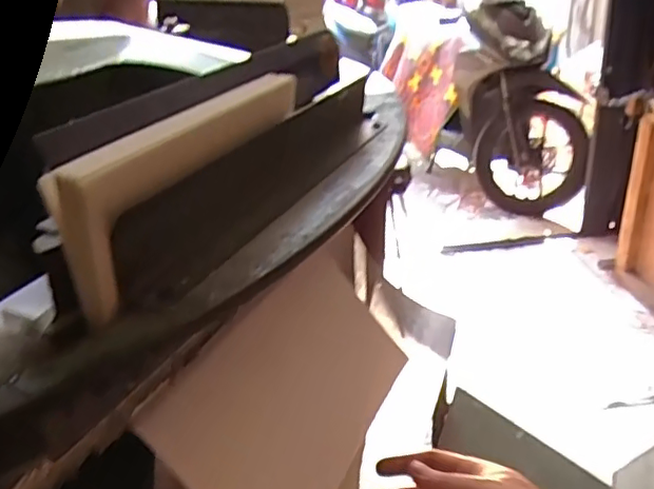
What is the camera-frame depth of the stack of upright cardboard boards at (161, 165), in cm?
38.3
